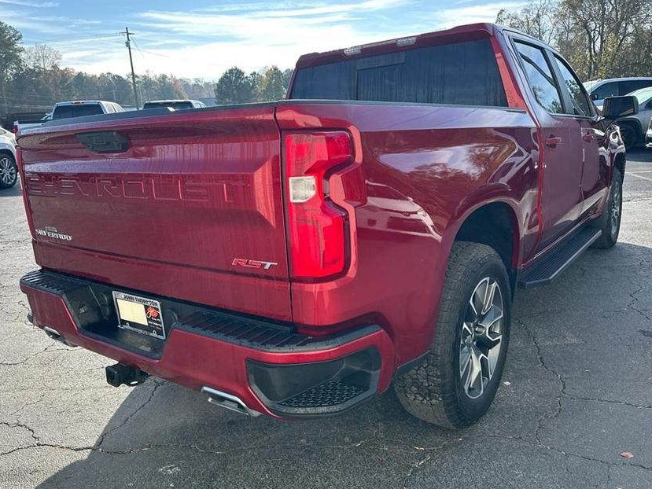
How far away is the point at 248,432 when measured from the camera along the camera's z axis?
273 cm

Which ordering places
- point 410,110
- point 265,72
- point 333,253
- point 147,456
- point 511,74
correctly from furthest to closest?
point 265,72
point 511,74
point 147,456
point 410,110
point 333,253

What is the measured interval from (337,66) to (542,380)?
2558mm

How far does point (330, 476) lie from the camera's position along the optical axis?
2.38 meters

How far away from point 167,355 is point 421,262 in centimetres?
108

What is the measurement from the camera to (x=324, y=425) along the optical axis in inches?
109

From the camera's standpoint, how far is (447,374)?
2.39 metres

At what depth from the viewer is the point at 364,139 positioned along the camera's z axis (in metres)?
1.84

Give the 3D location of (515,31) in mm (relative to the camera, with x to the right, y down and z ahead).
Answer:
(1271, -1428, 3588)

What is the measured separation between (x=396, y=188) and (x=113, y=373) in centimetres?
158

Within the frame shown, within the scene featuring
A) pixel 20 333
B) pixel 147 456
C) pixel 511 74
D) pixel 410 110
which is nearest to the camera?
pixel 410 110

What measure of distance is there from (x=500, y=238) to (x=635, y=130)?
13541mm

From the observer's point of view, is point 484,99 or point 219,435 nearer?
point 219,435

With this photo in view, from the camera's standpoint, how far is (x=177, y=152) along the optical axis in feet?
6.61

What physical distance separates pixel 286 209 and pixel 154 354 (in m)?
0.92

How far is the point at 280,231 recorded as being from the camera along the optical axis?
1.81 meters

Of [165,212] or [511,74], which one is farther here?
[511,74]

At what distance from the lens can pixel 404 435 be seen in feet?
8.71

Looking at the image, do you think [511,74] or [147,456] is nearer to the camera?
[147,456]

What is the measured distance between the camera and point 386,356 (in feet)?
6.62

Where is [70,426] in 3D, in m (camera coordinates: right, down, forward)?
(-1.37, 0.98, 2.86)

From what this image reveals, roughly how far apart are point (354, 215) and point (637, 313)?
3287mm

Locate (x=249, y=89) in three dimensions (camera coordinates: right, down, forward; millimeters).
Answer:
(-9091, -18513, 63343)
